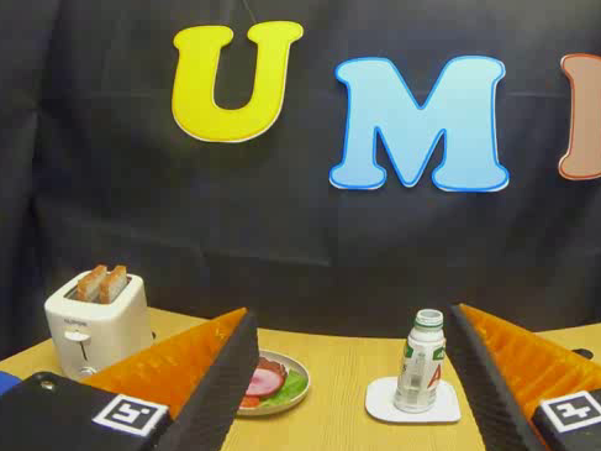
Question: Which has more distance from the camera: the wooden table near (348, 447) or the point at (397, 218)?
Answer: The point at (397, 218)

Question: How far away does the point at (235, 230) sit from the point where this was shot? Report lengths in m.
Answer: 0.829 meters

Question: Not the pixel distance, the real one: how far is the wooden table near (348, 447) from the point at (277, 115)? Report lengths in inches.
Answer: 26.4 inches

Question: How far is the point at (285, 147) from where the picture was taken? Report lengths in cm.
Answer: 77.6 centimeters

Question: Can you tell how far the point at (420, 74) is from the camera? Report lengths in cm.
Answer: 69.5 centimeters

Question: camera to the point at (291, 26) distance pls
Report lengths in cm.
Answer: 72.8 centimeters

